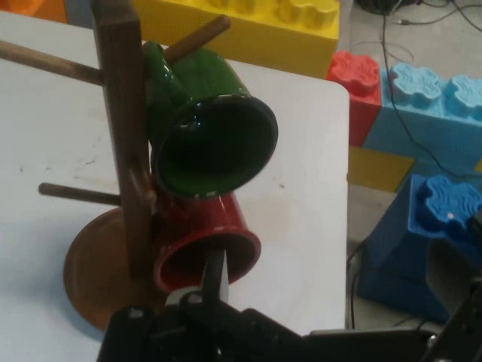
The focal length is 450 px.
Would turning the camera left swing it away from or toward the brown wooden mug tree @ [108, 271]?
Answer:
toward
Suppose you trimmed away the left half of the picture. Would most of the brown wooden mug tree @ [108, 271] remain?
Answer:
no
